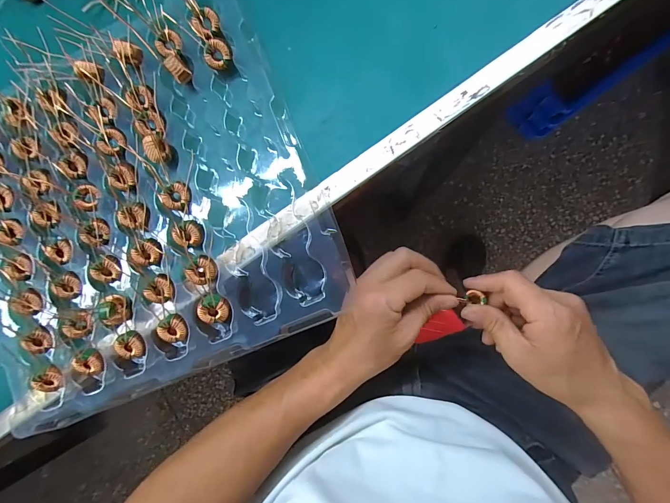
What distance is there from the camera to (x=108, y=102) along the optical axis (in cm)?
27.2

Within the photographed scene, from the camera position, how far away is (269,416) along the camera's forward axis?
0.29 meters

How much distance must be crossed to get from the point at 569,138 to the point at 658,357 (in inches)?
30.11

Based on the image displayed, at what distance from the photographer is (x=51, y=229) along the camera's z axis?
0.28 meters

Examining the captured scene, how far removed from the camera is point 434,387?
339 mm

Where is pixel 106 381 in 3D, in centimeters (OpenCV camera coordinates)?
(-18.0, 10.2, 26.1)

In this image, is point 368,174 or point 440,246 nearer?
point 368,174

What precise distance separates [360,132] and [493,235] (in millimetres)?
779

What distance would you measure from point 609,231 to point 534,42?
275 millimetres

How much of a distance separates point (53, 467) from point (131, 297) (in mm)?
1241

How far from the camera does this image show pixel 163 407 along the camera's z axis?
3.421 feet

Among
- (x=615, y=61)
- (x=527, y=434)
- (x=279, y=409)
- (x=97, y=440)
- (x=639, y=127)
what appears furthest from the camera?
(x=97, y=440)

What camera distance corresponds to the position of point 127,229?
0.26 m

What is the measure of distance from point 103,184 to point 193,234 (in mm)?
89

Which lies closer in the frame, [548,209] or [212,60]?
[212,60]

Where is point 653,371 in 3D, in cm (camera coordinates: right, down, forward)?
(32.8, 12.3, 33.4)

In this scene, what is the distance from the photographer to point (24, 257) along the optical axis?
27.1 cm

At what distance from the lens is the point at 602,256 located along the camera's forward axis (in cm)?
38.9

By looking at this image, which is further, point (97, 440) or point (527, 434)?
point (97, 440)

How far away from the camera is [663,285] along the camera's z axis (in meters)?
0.34

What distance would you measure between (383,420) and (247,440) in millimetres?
123

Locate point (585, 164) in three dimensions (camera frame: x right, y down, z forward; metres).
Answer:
(0.678, -0.236, 0.878)

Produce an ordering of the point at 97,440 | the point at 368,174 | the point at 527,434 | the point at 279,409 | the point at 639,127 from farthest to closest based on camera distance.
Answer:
the point at 97,440
the point at 639,127
the point at 527,434
the point at 279,409
the point at 368,174
